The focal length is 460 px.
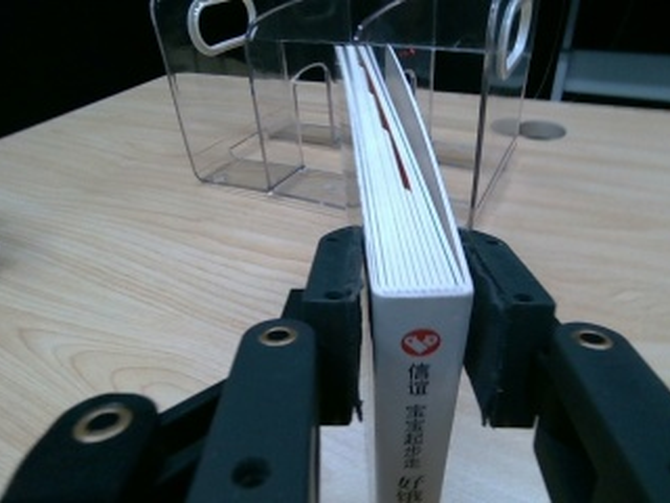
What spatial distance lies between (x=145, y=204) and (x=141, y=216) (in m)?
0.020

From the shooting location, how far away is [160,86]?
0.659 metres

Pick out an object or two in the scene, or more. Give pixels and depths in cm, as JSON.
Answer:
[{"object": "rack", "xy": [273, 116], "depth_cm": 34.0}, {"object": "book", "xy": [403, 208], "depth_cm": 9.7}]

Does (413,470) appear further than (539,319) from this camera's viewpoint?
Yes

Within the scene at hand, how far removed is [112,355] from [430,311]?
218mm

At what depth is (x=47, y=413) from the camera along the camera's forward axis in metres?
0.220

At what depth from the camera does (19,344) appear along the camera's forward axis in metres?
0.260

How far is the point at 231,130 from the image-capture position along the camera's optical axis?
1.365 ft

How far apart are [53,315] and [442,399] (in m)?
0.264

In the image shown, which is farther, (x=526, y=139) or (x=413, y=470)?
(x=526, y=139)

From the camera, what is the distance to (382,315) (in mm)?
79

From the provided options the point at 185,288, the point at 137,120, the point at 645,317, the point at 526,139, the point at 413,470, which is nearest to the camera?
the point at 413,470

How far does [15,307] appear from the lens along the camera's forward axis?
0.287 m

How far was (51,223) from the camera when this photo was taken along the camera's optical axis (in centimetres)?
36.7

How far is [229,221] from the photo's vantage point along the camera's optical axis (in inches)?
13.51

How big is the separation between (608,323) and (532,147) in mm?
218

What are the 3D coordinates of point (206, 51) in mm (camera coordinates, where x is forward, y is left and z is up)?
(370, 102, 159)

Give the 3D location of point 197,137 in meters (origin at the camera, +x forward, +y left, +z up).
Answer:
(0.384, 0.112, 0.094)
